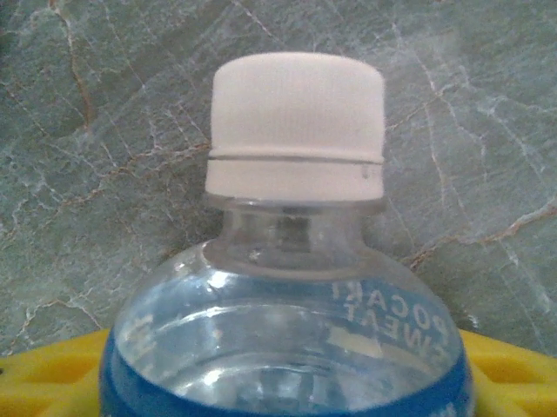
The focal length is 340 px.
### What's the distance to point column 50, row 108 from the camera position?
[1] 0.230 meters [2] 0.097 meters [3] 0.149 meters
2

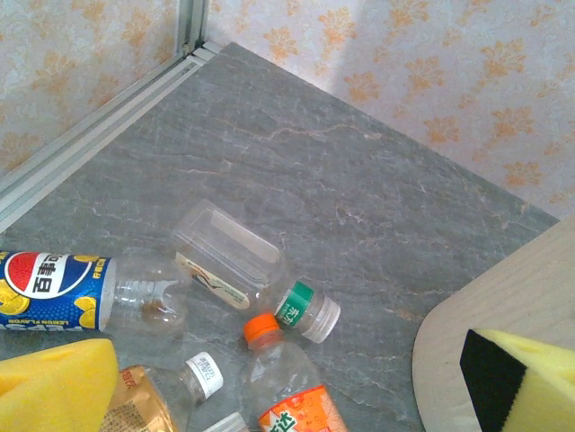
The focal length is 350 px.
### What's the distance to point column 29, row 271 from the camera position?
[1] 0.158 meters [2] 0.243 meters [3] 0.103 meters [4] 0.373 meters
2

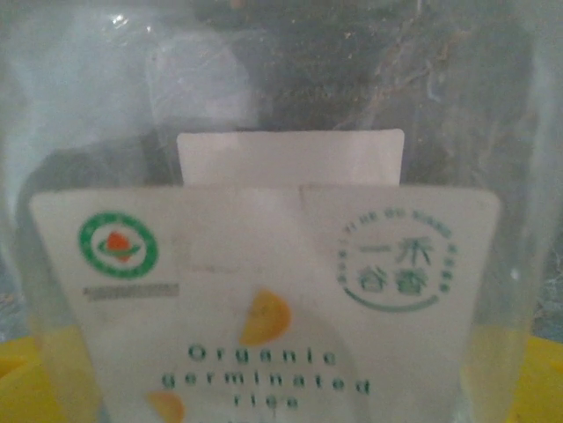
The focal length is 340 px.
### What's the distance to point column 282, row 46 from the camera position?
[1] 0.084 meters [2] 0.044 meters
1

